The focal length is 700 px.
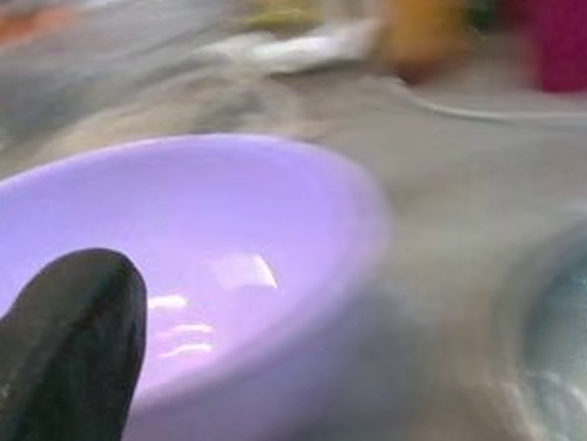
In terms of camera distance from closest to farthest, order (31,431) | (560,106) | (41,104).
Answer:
1. (31,431)
2. (560,106)
3. (41,104)

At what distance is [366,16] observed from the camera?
492mm

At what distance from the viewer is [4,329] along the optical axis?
0.246 ft

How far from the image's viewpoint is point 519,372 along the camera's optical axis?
168mm

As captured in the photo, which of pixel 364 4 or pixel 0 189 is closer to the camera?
pixel 0 189

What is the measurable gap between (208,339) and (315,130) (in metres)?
0.200

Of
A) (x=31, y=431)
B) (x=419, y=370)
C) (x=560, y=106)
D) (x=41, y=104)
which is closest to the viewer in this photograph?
(x=31, y=431)

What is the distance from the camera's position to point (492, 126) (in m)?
0.370

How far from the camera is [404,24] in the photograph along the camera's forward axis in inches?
17.16

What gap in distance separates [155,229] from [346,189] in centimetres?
7.5

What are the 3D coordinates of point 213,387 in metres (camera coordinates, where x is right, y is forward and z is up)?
(-0.015, 0.134, -0.032)

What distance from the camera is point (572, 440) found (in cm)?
16.2

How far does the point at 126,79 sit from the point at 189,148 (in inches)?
9.50

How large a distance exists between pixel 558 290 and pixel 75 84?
13.95 inches

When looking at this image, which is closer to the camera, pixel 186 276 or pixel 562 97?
pixel 186 276

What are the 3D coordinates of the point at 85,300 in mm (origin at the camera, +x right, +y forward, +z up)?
(-24, 82, -9)

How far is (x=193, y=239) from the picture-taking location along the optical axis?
23.6 cm

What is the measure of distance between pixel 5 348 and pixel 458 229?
22.8 cm

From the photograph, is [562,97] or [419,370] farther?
[562,97]

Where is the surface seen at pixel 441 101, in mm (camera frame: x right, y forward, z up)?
(88, 411, 70)

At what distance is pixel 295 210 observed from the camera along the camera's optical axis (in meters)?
0.214

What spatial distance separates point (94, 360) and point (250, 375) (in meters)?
0.063

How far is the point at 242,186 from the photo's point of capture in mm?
229
